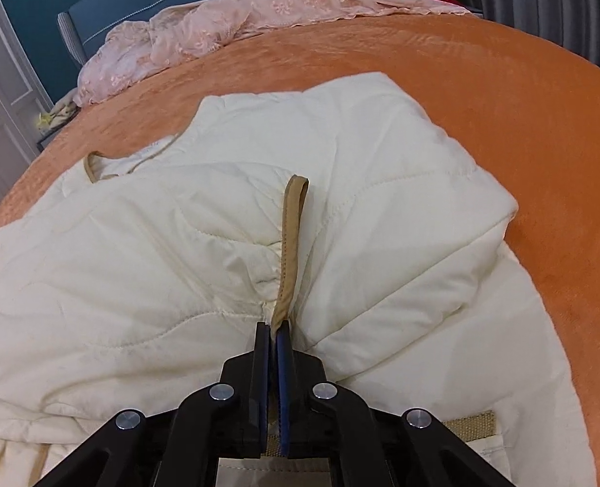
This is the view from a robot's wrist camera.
<question>The point at (x=294, y=343) is how far from the camera?</question>
<answer>11.8cm</answer>
<question>Range to the point at (x=464, y=175)?</question>
<answer>12.0cm</answer>
<question>Which is at a greater distance from the camera, the point at (x=79, y=35) or the point at (x=312, y=316)?</question>
<answer>the point at (x=79, y=35)</answer>
<question>Measure the straight-line distance from the point at (x=464, y=175) to the point at (x=500, y=404).</question>
<answer>9.8cm</answer>
